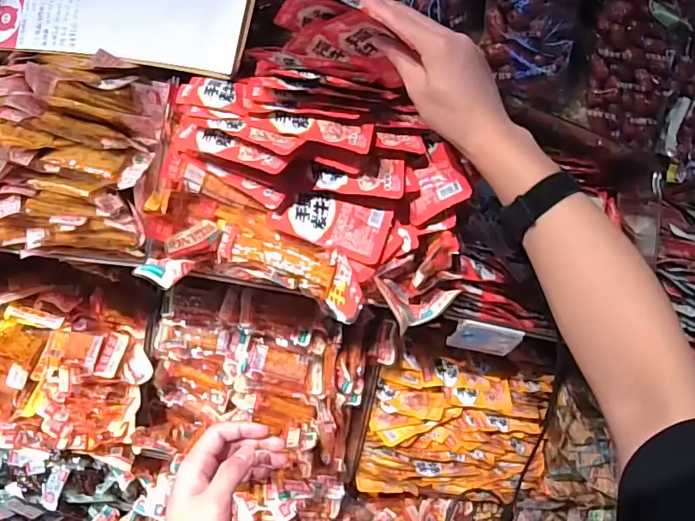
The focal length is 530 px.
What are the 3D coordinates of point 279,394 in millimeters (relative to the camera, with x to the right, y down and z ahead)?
(-88, 177, 680)

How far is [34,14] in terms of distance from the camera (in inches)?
16.51

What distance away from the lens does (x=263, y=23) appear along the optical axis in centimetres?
52.7

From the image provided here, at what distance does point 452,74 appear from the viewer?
0.392m

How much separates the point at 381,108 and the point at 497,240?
16.4 cm

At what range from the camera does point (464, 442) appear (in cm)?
69.5

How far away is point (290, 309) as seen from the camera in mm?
653

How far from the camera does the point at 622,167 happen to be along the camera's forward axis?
2.214 feet

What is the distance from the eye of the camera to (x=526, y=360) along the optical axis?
750 mm

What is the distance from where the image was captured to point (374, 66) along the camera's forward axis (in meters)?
0.482

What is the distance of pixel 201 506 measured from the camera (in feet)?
1.137

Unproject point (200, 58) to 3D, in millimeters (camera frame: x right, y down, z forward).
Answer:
(-128, -196, 464)

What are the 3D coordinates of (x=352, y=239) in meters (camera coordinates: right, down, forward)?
(0.005, -0.019, 0.486)
